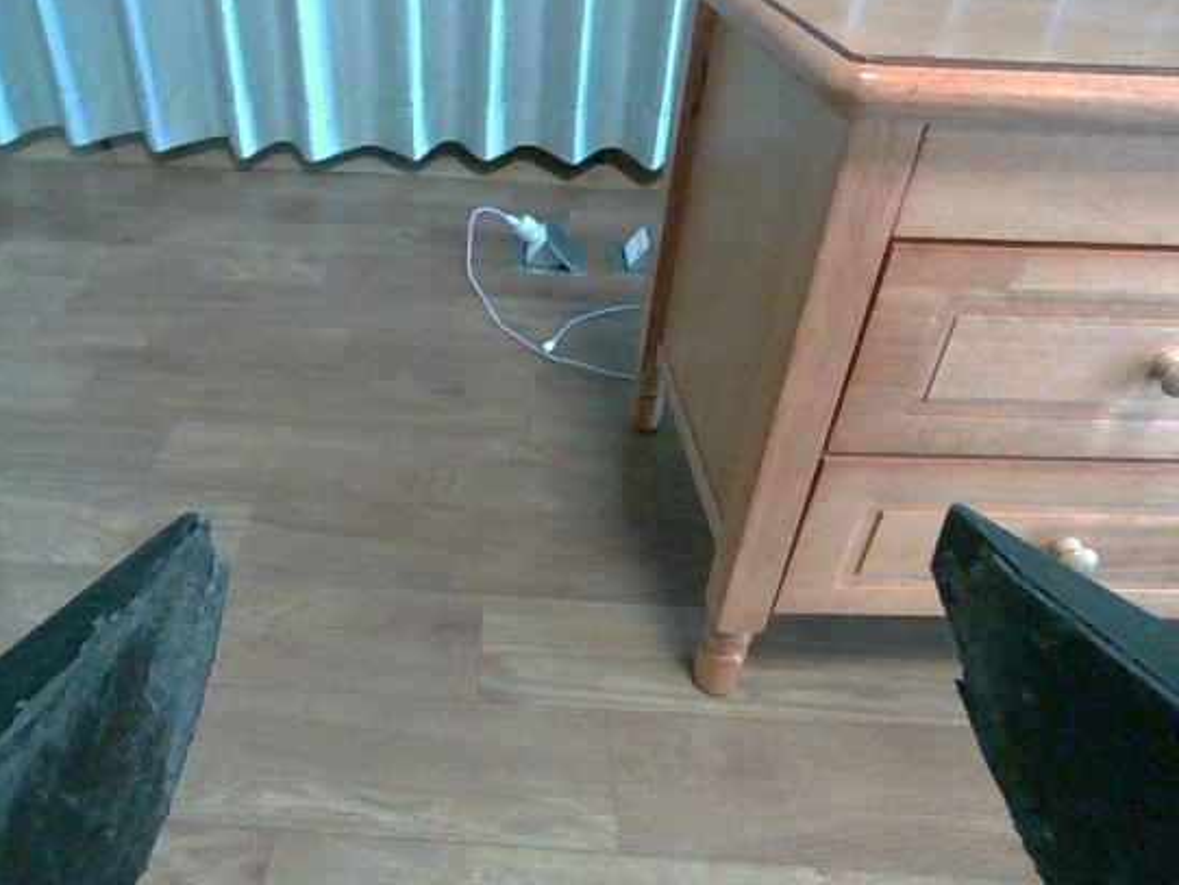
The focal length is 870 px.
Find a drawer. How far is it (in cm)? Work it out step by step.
Position in the image: (997, 351)
Edges: (859, 348), (1162, 354)
Size in pixels = √((1162 − 859)² + (354 − 348)²) = 303 px
Real size ≈ 17.8 cm
Depth = focal length × real size / size in pixels = 870 × 17.8 / 303 = 51.1 cm
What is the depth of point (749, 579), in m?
0.617
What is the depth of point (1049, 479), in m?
0.555
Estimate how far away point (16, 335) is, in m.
1.178
